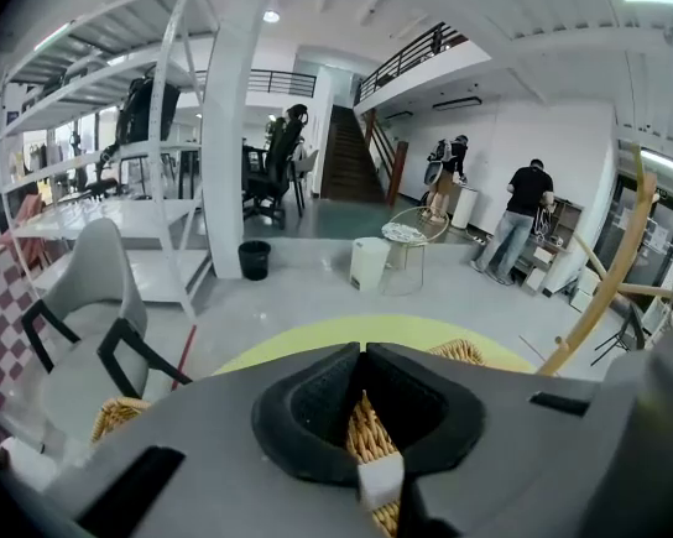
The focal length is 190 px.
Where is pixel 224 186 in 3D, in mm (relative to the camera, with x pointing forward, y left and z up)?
(1100, 760, 533)

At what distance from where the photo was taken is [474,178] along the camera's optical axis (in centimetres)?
260.0

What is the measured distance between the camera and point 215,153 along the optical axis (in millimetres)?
970

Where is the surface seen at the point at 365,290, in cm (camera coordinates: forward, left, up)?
(157.5, -24.5, -18.2)

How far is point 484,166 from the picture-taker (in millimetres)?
2359

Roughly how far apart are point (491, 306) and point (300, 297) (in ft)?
5.94

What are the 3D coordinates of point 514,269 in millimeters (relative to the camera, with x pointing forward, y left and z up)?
(2039, -2591, -59)

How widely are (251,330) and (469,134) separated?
441.5 centimetres

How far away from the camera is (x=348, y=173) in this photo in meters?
3.50

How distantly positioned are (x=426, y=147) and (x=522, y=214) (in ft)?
10.44

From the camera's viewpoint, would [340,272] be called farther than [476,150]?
No

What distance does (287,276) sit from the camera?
5.365ft

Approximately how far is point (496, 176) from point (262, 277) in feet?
12.02

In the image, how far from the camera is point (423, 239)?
1.47 m

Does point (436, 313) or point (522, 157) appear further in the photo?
point (522, 157)

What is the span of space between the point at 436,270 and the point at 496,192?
194.2 cm

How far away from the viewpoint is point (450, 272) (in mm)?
1965

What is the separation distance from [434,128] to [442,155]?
166.3cm

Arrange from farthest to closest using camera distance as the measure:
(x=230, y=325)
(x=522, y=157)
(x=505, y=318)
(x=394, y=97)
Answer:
(x=394, y=97), (x=522, y=157), (x=505, y=318), (x=230, y=325)

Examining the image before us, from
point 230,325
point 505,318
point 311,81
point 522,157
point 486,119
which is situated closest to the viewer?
point 230,325

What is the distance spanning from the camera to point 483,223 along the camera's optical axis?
2.59 m

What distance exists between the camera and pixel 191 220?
41.37 inches

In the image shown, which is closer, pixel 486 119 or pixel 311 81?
pixel 486 119
